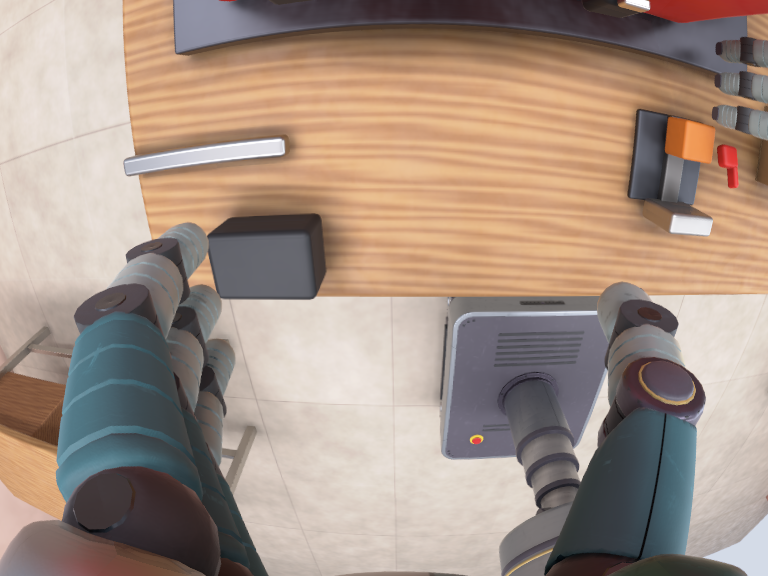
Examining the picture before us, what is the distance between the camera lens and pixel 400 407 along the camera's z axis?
159.2cm

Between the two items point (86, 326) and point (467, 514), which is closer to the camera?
point (86, 326)

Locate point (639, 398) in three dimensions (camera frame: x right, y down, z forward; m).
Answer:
(0.084, 0.036, 0.108)

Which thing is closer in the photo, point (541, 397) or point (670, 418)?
point (670, 418)

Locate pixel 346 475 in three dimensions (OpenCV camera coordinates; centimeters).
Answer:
(-19.0, 95.1, 184.2)

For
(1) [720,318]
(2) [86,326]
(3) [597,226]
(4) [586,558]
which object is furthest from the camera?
(1) [720,318]

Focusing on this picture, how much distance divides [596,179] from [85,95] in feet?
5.249

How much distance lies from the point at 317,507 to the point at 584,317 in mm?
1814

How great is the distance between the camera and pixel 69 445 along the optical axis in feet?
0.180

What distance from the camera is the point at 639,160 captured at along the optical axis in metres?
0.377

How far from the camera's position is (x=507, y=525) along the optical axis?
205.2 cm

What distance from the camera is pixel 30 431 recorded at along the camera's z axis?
0.964 m

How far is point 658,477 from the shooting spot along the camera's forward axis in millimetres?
78

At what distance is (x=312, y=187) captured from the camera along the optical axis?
429 mm

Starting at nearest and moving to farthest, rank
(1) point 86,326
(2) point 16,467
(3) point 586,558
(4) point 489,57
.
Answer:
(3) point 586,558, (1) point 86,326, (4) point 489,57, (2) point 16,467

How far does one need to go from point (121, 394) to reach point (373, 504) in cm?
223.1

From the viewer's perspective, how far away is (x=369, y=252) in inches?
18.20

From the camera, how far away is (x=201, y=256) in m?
0.184

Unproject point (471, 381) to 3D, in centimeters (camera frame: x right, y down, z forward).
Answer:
(26.6, 28.4, 115.7)

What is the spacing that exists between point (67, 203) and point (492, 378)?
1.754 m

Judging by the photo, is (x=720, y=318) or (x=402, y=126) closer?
(x=402, y=126)

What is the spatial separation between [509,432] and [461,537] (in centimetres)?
139.3

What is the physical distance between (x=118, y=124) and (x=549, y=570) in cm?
156.0
